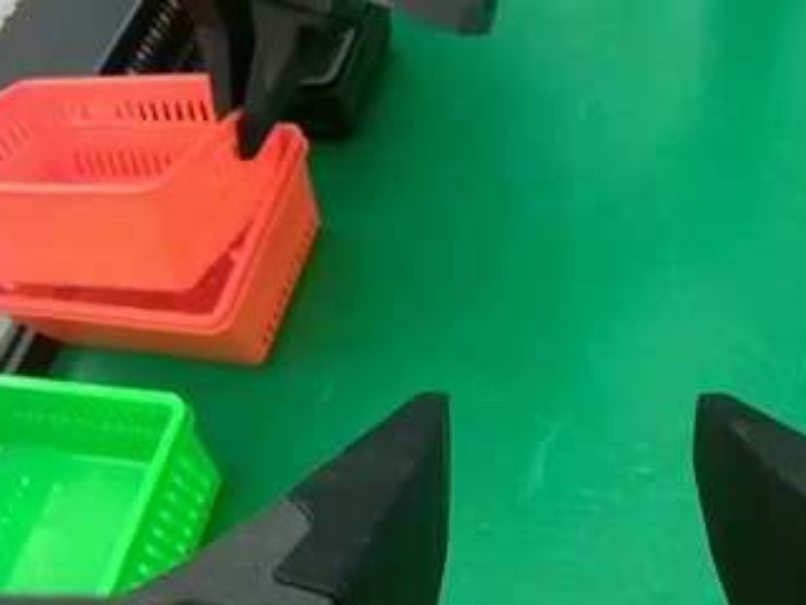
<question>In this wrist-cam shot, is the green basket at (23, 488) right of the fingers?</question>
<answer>No.</answer>
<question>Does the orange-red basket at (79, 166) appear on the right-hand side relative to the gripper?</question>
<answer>No.</answer>
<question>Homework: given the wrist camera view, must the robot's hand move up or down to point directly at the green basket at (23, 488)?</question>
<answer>I'd say down.</answer>
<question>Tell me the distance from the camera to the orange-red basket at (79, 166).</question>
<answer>Maybe 17.3 inches.</answer>
